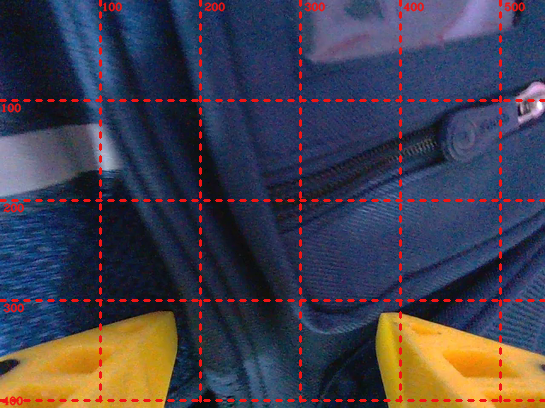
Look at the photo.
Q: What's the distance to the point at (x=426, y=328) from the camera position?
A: That's 0.077 meters.
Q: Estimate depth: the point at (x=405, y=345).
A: Estimated at 0.074 meters.
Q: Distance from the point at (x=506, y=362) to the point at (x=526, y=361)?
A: roughly 0.003 meters
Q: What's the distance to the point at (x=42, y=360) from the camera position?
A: 0.064 meters from the camera.
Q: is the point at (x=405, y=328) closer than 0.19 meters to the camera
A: Yes.
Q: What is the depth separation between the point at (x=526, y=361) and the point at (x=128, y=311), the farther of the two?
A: Depth difference is 0.027 meters.
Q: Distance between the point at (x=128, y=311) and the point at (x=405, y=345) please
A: It comes to 0.071 meters.
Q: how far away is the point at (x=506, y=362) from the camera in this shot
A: Looks like 0.065 meters.
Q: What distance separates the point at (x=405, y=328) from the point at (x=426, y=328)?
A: Best guess: 0.005 meters.
